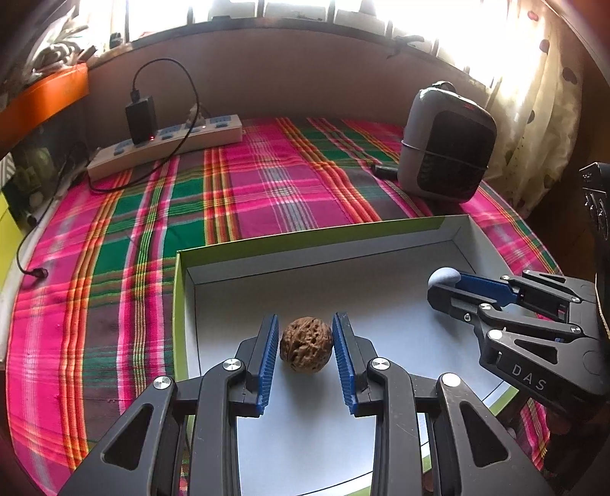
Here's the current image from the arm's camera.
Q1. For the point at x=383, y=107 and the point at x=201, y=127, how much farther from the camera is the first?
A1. 15.5 centimetres

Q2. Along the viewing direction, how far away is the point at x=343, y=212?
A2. 21.5 centimetres

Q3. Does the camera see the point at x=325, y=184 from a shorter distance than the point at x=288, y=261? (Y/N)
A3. N

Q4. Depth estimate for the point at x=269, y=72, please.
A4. 34.1 centimetres

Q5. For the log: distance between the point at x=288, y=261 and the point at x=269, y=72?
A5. 40.7 centimetres

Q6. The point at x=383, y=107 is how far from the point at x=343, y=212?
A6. 40.8 centimetres

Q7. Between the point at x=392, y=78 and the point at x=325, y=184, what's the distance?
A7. 39.7 centimetres

